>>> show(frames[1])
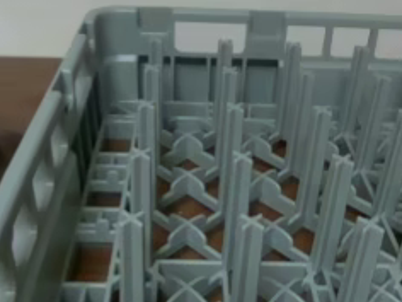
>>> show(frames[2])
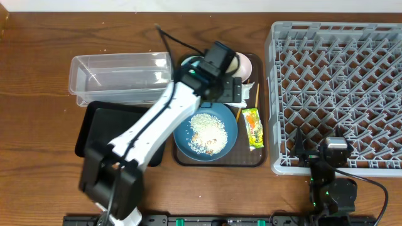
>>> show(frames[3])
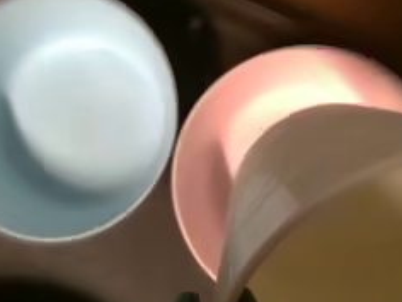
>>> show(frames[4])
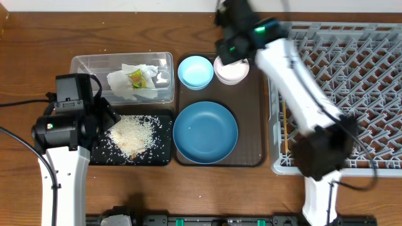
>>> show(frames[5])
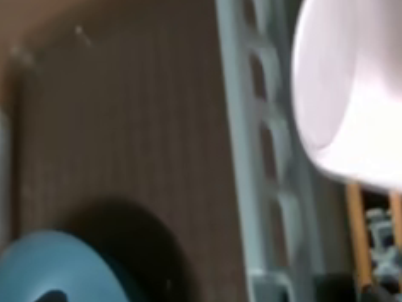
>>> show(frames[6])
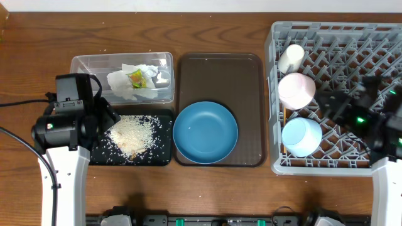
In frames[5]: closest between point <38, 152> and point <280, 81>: point <280, 81>
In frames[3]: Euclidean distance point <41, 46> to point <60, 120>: 4.1cm
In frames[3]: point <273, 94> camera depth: 27.1cm
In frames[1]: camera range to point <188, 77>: 45.4cm
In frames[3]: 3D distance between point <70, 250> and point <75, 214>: 3.0cm
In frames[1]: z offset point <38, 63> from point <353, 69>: 14.4cm
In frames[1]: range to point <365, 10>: 57.1cm
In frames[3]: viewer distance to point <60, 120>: 30.5cm
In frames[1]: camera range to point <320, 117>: 34.7cm
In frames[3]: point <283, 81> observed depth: 26.4cm
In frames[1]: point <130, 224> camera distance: 25.1cm
